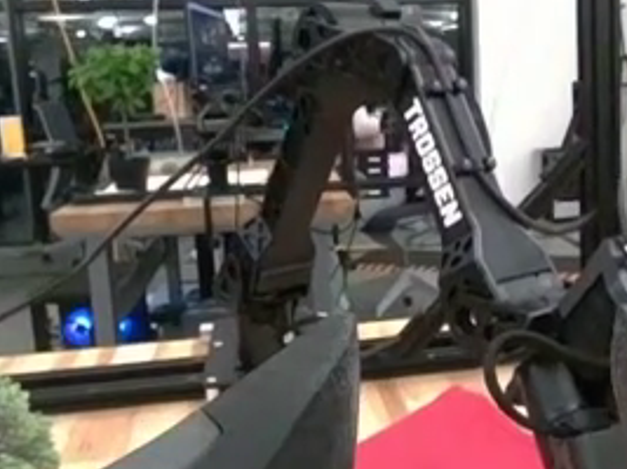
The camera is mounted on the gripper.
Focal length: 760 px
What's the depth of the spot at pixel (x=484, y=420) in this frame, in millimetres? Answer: It's roughly 657 mm from the lens.
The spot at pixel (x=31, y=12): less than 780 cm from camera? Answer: Yes.
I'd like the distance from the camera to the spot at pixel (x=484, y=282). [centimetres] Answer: Roughly 47.9 cm.
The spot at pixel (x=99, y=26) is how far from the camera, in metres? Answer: I'd say 4.307 m.
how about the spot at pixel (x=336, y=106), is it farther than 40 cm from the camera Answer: Yes.
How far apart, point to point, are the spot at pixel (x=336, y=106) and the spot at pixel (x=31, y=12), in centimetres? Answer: Estimated: 412.0 cm.
